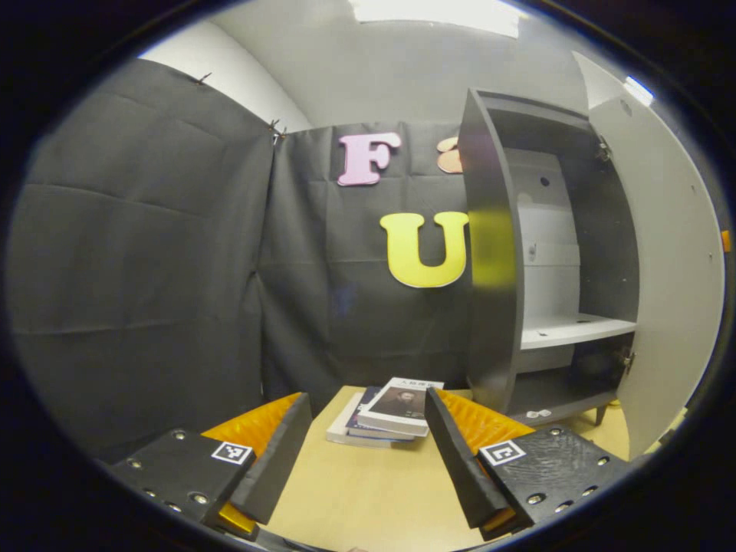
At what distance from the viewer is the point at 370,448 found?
500mm

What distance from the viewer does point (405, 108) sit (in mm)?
1825

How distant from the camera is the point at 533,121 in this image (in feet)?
1.324

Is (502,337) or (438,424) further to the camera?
(502,337)

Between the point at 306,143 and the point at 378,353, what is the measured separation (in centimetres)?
117.0

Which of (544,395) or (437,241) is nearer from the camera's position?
(544,395)

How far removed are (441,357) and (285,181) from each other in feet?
3.574

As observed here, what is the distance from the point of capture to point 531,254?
60.2cm

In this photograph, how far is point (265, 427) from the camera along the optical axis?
0.094 meters

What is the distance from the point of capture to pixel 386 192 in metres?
0.977

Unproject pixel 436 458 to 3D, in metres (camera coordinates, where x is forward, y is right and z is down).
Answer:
(0.432, 0.171, 0.513)

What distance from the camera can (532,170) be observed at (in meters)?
0.598

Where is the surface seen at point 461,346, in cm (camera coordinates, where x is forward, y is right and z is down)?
(87.0, 36.3, 30.9)

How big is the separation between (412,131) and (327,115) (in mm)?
1611

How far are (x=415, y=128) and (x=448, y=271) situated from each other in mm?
840

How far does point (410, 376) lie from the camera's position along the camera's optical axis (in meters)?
0.893

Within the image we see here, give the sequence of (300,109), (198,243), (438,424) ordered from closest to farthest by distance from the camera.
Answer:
(438,424) < (198,243) < (300,109)

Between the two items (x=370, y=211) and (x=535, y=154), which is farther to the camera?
(x=370, y=211)

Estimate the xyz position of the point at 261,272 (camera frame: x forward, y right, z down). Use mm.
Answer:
(955, -443, -17)

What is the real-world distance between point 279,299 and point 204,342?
36.9cm

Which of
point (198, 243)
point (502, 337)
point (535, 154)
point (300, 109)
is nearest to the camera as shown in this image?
point (502, 337)

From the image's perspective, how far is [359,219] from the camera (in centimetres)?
96.8

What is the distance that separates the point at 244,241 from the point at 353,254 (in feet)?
1.473
